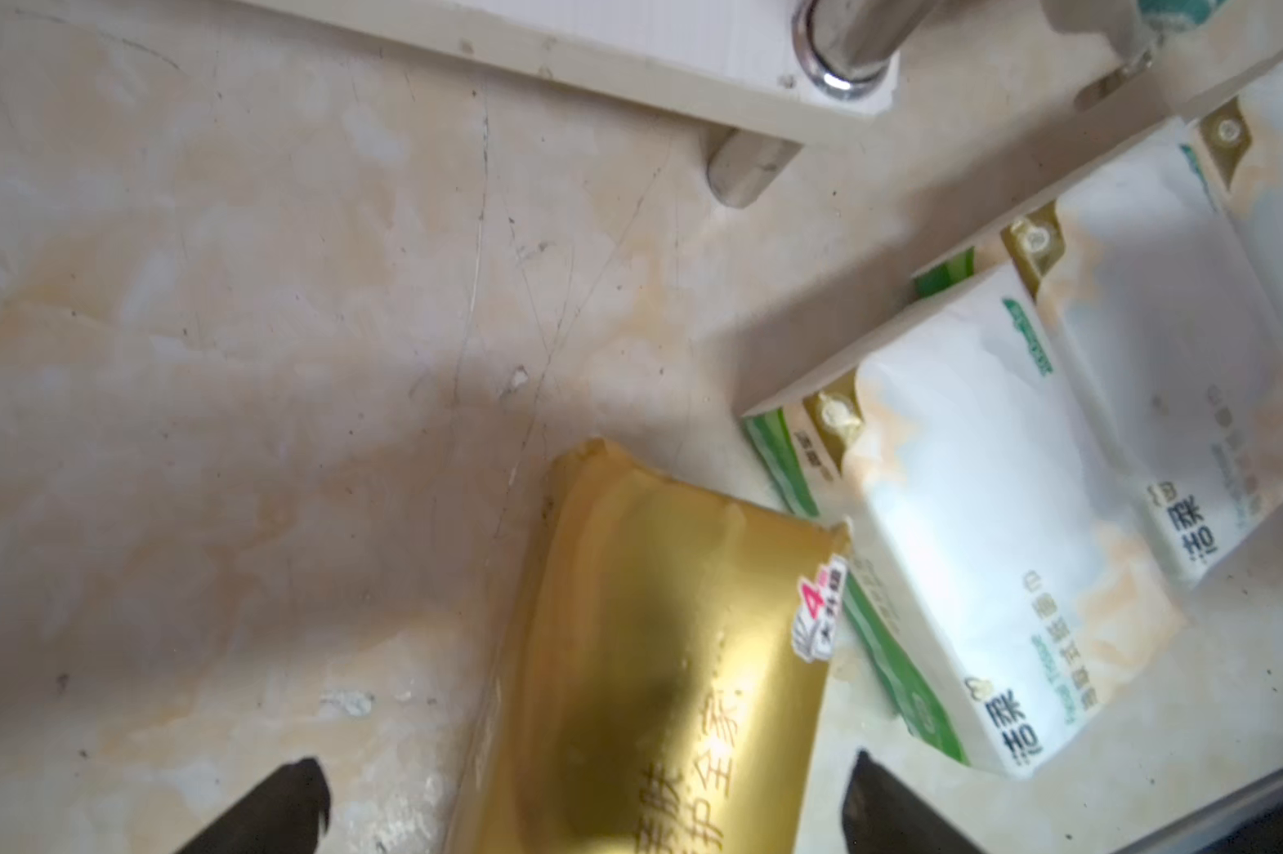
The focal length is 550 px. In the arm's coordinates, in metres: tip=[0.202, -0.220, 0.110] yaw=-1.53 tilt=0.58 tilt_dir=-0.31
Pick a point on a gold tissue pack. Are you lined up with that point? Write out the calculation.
Gold tissue pack: at (641, 754)
Spot straight below the gripper: (544, 726)
Error right in the picture ≈ 0.021 m
Error up in the picture ≈ -0.006 m
Picture right, in the arm's axes = (cos(yaw), sin(yaw)) = (cos(-1.53), sin(-1.53)) = (0.041, -0.999)
Picture up, in the arm's axes = (-sin(yaw), cos(yaw)) = (0.999, 0.041)
Move = error right × picture right + error up × picture up = 0.021 × (0.041, -0.999) + (-0.006) × (0.999, 0.041) = (-0.005, -0.021) m
Target = tip + move = (0.202, -0.220) + (-0.005, -0.021) = (0.197, -0.241) m
Distance to move = √((-0.005)² + (-0.021)²) = 0.022 m
Lined up (within 0.02 m)? 0.022 ≥ 0.02, so no
